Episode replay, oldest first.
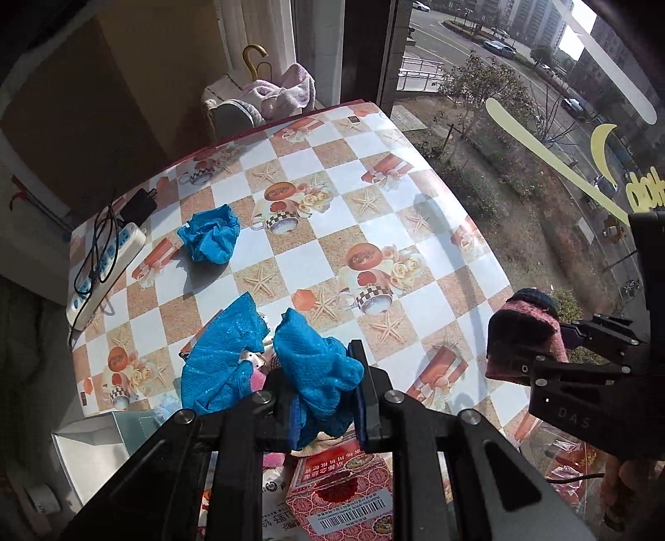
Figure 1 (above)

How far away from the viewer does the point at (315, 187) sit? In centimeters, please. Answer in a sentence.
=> The camera is 39.9 centimetres from the point at (315, 187).
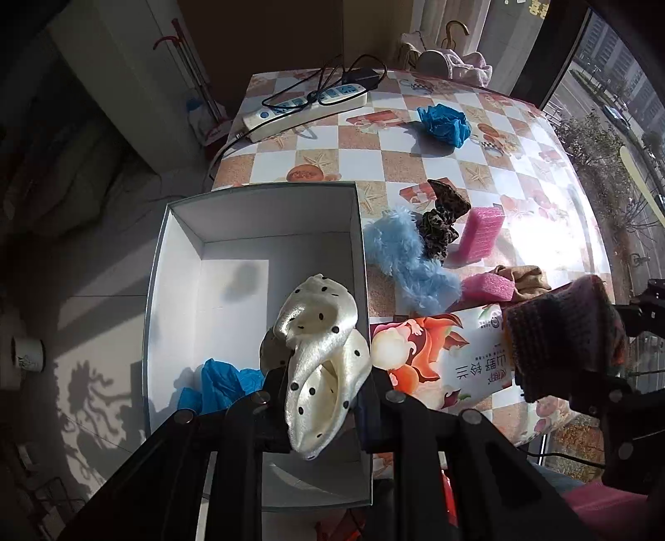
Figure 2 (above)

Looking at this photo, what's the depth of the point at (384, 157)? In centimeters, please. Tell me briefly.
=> Estimated at 35.0 centimetres.
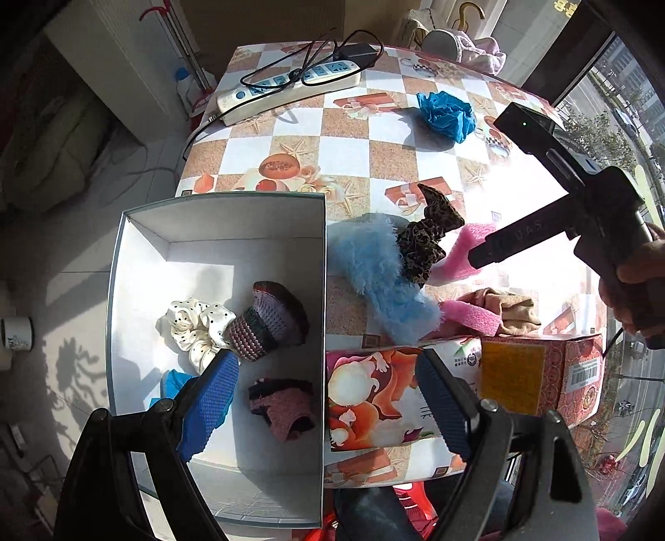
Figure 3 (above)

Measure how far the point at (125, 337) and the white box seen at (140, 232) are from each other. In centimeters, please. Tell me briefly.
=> Best guess: 11.1 centimetres.
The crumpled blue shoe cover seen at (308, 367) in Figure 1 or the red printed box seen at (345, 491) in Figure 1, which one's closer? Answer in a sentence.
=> The crumpled blue shoe cover is in front.
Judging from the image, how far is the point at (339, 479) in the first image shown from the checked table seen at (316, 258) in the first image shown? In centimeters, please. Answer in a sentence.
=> I get 27.7 centimetres.
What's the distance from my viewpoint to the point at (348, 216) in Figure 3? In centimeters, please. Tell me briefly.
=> 28.9 centimetres or so.
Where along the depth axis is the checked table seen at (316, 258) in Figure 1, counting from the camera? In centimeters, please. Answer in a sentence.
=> Its depth is about 35.6 centimetres.
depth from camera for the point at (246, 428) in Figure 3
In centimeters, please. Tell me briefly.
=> Approximately 24.7 centimetres.
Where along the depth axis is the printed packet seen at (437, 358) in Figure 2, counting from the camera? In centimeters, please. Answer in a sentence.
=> It's about 21.0 centimetres away.
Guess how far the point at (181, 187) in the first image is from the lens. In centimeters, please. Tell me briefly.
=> 40.5 centimetres, roughly.
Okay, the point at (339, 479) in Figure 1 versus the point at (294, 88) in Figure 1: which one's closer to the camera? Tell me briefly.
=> The point at (339, 479) in Figure 1, I think.
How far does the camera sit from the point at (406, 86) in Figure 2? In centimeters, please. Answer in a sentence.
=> It's 40.8 centimetres away.
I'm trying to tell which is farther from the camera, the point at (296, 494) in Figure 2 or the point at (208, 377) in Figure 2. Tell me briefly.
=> The point at (208, 377) in Figure 2, I'd say.
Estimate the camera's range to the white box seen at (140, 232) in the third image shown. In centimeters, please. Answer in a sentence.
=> The camera is 21.9 centimetres from the white box seen at (140, 232) in the third image shown.
